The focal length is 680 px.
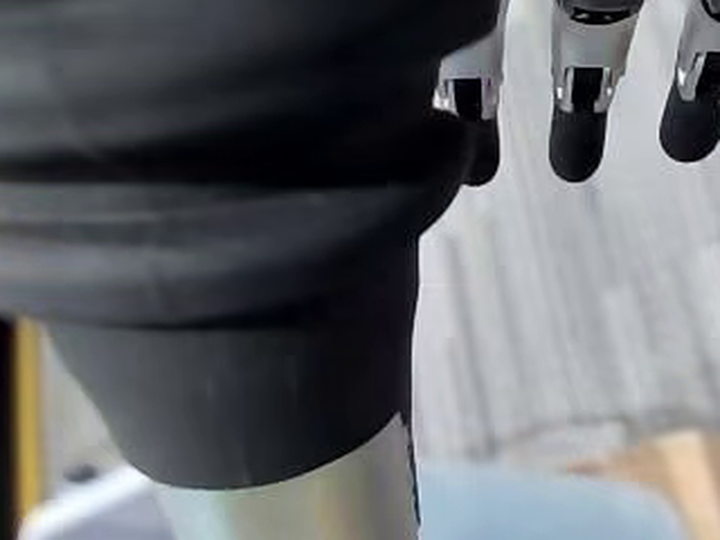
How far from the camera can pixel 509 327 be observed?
0.797 metres

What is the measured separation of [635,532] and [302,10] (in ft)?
1.467

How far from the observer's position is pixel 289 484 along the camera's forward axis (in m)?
0.060

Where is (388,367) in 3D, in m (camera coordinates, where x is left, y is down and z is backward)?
(-0.003, 0.009, -0.061)

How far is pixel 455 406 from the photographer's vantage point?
846mm

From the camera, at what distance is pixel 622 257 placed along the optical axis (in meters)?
0.686

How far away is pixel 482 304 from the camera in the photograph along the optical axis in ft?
2.745

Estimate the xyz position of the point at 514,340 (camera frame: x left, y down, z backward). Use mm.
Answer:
(-182, 82, -788)

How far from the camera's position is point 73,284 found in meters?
0.054

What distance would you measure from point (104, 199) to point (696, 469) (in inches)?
20.65

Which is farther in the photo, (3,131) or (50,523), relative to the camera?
(50,523)

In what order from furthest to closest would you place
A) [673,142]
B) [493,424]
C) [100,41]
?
[493,424]
[673,142]
[100,41]

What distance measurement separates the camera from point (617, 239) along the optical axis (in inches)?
27.33

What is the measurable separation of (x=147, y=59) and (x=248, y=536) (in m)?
0.040

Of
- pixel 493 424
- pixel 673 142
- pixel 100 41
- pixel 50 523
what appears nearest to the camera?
pixel 100 41

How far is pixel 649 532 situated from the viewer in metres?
0.420

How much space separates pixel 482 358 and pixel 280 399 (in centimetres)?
79.0

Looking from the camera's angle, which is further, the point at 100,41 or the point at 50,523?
the point at 50,523

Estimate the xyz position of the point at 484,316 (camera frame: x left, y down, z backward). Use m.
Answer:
(-0.154, 0.055, -0.831)

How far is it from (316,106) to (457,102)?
106 millimetres

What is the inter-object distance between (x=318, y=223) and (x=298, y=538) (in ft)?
0.097

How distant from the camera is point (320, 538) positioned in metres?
0.063

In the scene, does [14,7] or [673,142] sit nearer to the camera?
[14,7]
